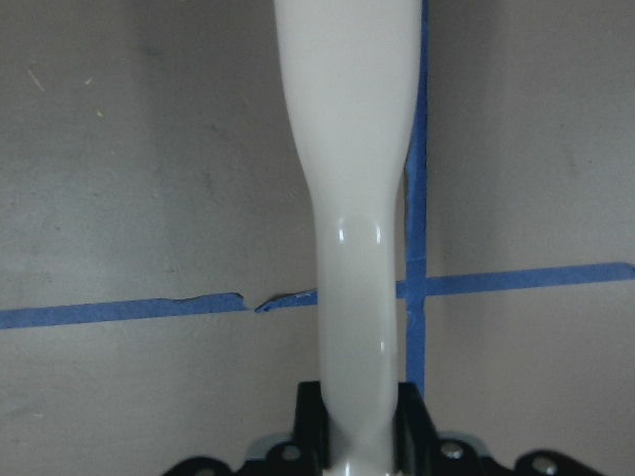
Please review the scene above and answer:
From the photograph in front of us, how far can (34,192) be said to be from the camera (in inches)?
8.35

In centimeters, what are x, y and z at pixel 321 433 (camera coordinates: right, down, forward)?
(0.1, 5.4, 13.2)

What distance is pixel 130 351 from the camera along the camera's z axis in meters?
0.24

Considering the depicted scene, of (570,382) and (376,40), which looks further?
(570,382)

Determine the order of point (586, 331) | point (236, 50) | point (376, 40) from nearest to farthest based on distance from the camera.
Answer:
point (376, 40) < point (236, 50) < point (586, 331)

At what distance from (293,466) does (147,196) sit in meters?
0.15

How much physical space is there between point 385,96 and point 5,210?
0.18 meters

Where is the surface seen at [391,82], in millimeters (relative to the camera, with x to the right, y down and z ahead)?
(20, -42, 128)

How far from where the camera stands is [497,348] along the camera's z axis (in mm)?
247

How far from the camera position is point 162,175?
212 millimetres

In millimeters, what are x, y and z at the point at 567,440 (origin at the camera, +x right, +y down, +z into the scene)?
(142, 115, 270)

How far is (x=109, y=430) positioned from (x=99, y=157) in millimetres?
146

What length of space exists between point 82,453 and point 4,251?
119mm

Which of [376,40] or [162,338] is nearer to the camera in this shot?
[376,40]

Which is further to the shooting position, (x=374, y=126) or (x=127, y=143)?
(x=127, y=143)

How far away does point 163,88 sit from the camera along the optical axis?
0.655 ft

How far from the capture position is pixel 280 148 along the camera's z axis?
8.25 inches

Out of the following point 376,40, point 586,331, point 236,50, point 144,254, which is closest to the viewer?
point 376,40

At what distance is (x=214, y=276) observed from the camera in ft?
0.75

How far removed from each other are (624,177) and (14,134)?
27.1 cm

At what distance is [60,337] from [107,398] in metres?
0.04

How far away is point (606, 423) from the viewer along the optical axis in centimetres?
26.7

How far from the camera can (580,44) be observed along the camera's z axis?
0.20 metres
